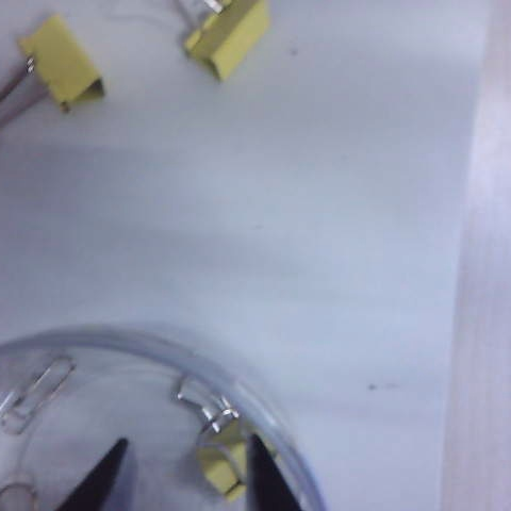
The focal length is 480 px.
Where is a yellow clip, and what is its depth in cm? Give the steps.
Location: (65, 68)
Opposite edges: (42, 79), (83, 51)
Apparent size = √((83 − 42)² + (79 − 51)²) = 50 px
True size ≈ 1.6 cm
Depth = focal length × true size ÷ apparent size = 480 × 1.6 ÷ 50 = 15.4 cm
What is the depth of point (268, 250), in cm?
15.6
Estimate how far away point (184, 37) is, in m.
0.163
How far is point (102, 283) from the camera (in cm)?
15.4
